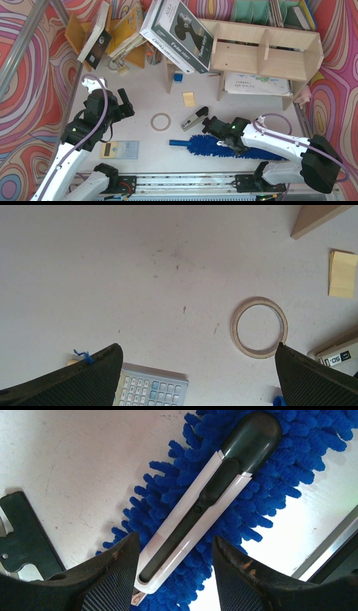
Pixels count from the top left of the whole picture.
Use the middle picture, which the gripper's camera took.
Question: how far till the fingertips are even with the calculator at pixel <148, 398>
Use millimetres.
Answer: 51 mm or so.

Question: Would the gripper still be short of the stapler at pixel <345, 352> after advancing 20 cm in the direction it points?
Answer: nope

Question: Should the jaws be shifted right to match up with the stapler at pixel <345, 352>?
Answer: yep

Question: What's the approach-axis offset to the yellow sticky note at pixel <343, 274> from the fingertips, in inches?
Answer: 9.8 in forward.

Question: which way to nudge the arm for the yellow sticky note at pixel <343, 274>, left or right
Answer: Easy: right.

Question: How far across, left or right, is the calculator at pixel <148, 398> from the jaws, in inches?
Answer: Approximately 2.8 in to the left.

